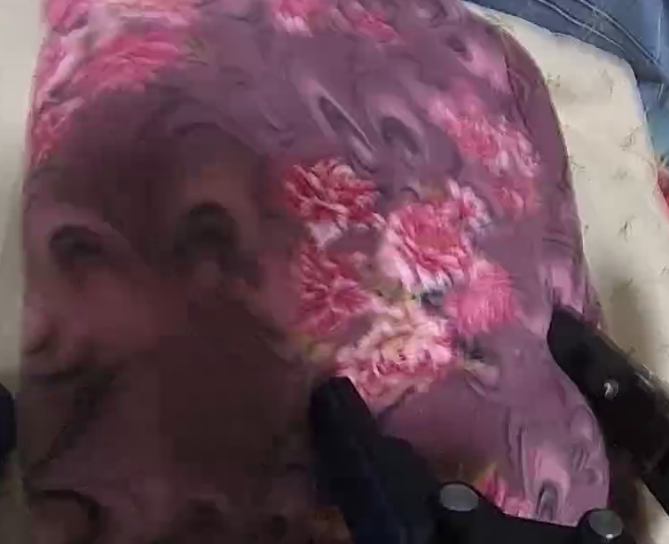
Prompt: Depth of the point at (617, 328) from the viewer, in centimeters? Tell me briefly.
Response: Its depth is about 28.6 centimeters.

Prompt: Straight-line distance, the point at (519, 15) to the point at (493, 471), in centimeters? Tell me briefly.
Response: Around 25.8 centimeters, point to point.

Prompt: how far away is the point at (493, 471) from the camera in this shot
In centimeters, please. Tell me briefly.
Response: 12.3 centimeters from the camera.

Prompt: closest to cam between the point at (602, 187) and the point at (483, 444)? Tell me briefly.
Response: That's the point at (483, 444).

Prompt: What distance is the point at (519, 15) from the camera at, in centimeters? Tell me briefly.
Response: Approximately 28.2 centimeters.

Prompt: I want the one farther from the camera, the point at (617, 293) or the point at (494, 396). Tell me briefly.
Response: Probably the point at (617, 293).

